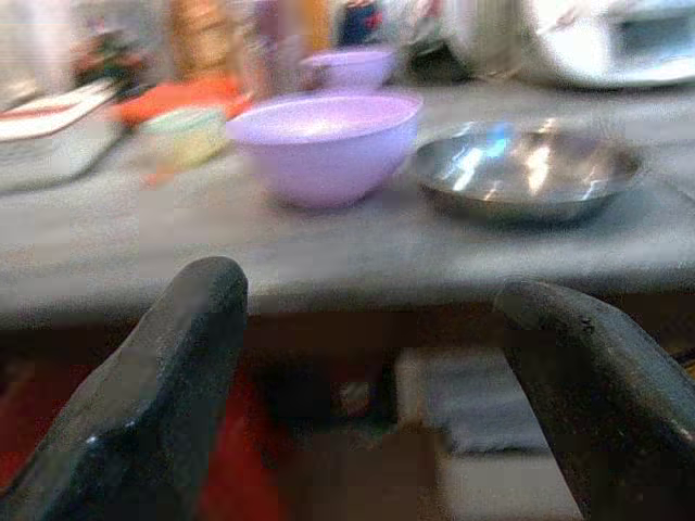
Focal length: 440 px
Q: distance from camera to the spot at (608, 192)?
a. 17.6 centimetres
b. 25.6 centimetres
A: b
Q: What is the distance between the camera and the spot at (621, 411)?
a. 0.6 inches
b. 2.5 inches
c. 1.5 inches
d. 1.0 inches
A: b
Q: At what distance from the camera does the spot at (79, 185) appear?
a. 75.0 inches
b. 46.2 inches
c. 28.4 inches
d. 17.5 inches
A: d
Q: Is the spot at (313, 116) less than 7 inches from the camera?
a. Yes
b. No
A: b
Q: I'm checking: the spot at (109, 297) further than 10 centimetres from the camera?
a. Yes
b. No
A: a
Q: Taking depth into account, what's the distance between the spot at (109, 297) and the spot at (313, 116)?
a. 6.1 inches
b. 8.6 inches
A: b
